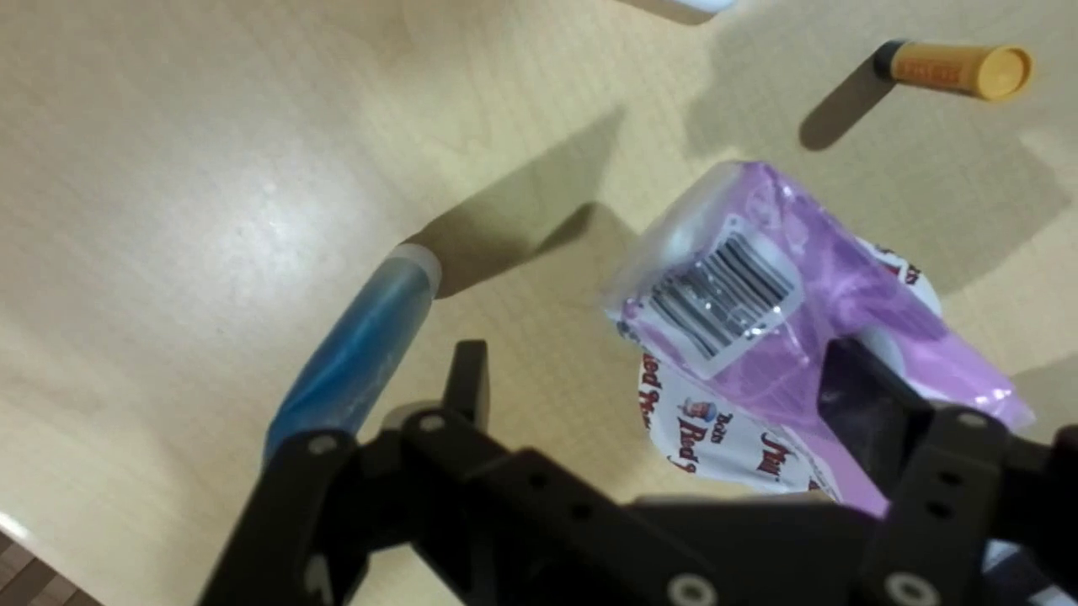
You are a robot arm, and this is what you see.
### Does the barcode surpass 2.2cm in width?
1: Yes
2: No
1

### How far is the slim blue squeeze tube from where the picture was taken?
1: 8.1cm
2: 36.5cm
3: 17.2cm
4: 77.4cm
3

